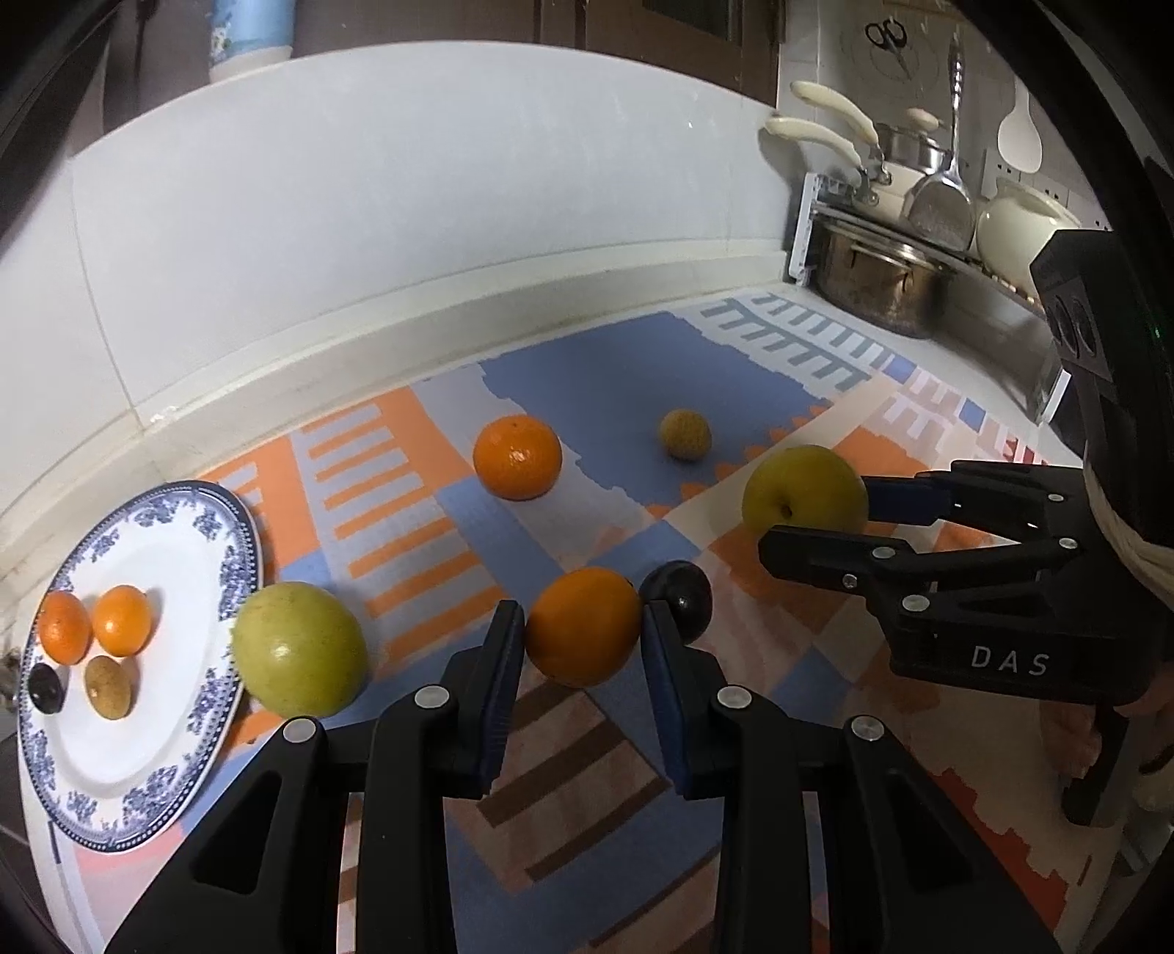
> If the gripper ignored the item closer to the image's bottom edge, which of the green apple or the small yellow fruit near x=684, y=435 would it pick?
The small yellow fruit
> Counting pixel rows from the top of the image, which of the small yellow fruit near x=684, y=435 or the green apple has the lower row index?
The small yellow fruit
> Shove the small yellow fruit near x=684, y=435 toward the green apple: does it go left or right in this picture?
Left
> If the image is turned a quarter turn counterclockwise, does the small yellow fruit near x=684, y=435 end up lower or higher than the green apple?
Higher
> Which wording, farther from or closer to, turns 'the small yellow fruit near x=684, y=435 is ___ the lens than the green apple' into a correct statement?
Farther from
